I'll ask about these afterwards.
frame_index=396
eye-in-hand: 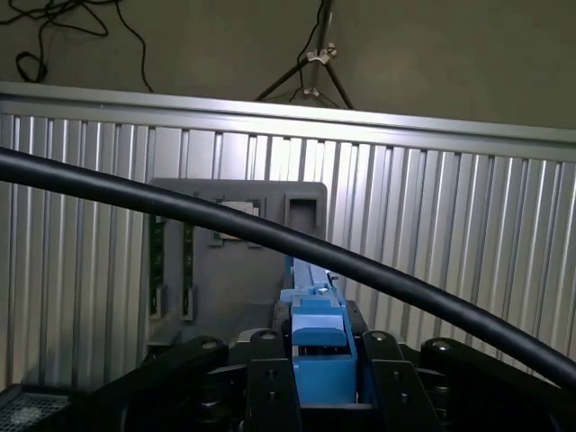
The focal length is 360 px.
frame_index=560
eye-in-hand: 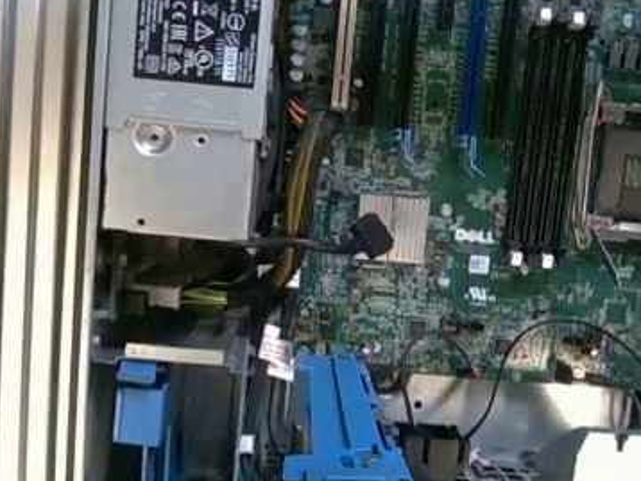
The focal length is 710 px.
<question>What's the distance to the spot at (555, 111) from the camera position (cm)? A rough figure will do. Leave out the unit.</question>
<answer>46</answer>
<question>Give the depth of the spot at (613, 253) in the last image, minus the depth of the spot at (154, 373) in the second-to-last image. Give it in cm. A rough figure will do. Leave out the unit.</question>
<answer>39</answer>
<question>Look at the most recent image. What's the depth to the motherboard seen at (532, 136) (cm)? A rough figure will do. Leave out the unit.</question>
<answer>46</answer>
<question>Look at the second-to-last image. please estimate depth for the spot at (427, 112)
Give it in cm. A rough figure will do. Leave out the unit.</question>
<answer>126</answer>
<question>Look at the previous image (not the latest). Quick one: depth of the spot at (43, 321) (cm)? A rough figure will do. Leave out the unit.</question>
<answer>43</answer>
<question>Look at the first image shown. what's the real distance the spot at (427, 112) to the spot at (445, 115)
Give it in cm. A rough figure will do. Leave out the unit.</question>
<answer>7</answer>
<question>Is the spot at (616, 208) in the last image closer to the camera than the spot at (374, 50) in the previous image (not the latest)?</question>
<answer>yes</answer>
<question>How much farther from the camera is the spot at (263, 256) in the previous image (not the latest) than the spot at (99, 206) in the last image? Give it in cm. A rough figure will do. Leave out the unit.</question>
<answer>12</answer>
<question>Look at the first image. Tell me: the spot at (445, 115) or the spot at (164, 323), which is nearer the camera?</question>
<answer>spot at (164, 323)</answer>
